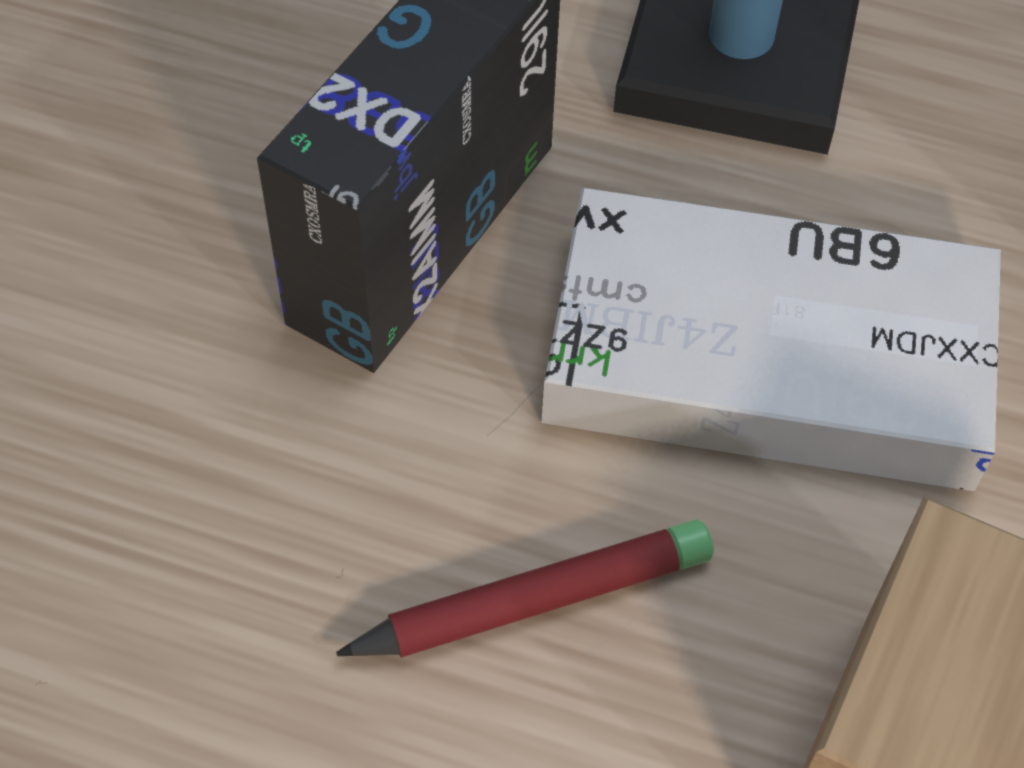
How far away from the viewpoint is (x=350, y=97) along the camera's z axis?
397 mm

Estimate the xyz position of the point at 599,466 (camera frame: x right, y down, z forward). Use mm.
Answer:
(22, 20, 427)

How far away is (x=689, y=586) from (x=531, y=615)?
3.9cm

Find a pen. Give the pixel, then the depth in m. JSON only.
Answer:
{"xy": [536, 591], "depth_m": 0.398}

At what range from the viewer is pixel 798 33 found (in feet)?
1.585

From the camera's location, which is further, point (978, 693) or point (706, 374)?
point (706, 374)

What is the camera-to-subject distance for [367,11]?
1.656ft

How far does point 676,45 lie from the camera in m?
0.480

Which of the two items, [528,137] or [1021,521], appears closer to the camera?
[1021,521]

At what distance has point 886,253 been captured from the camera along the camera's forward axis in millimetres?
436

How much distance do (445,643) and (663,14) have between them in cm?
19.5

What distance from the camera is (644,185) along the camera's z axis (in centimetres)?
47.3

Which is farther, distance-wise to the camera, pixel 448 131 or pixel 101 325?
pixel 101 325

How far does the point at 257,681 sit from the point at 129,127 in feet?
0.558

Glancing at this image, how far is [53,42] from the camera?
496 millimetres

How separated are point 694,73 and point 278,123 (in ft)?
0.381

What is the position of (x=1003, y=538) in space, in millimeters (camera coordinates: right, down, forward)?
(99, 31, 348)

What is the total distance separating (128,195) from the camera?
46.8 cm
